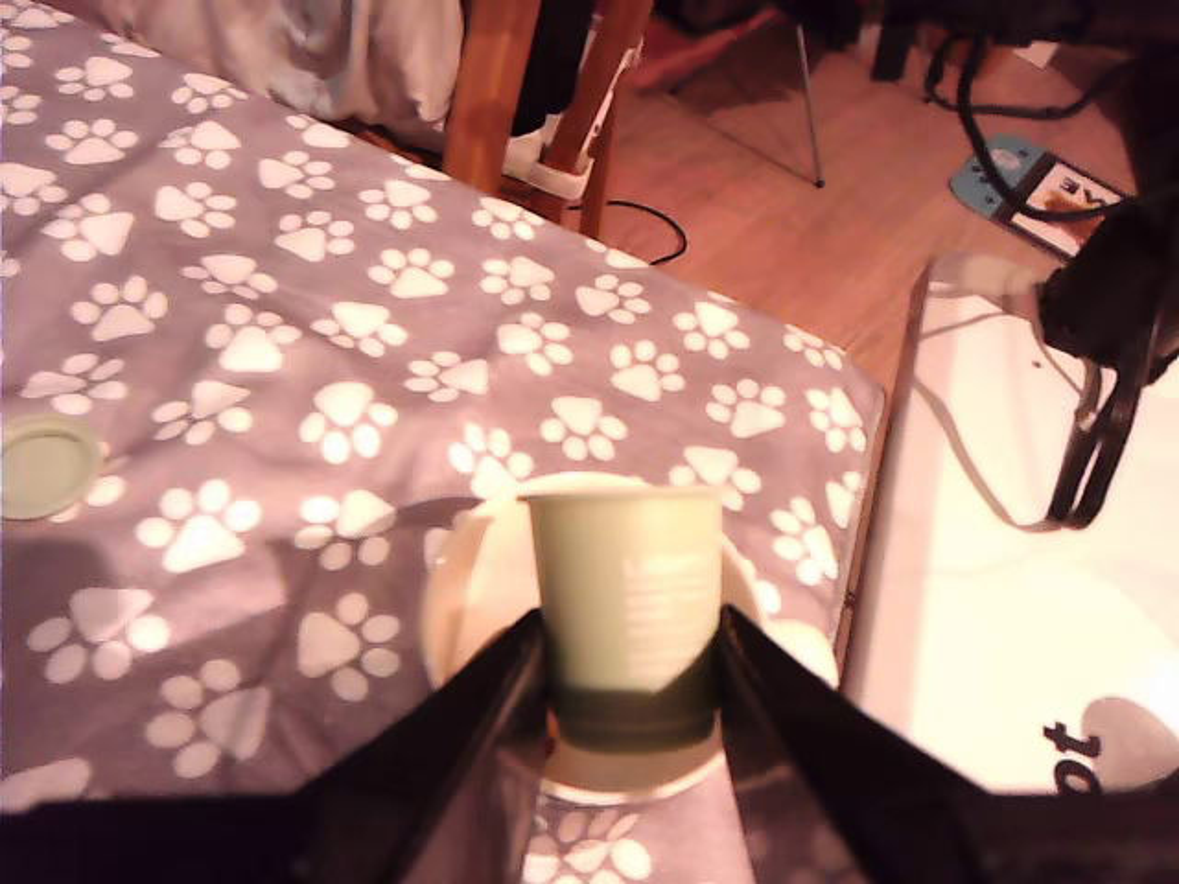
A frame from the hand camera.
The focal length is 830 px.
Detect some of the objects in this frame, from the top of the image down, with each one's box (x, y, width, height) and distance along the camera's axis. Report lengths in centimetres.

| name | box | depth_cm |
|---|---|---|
| black strap | [1046, 300, 118, 229] | 35.0 |
| green round lid | [0, 414, 103, 105] | 26.4 |
| white plate | [420, 471, 345, 334] | 21.3 |

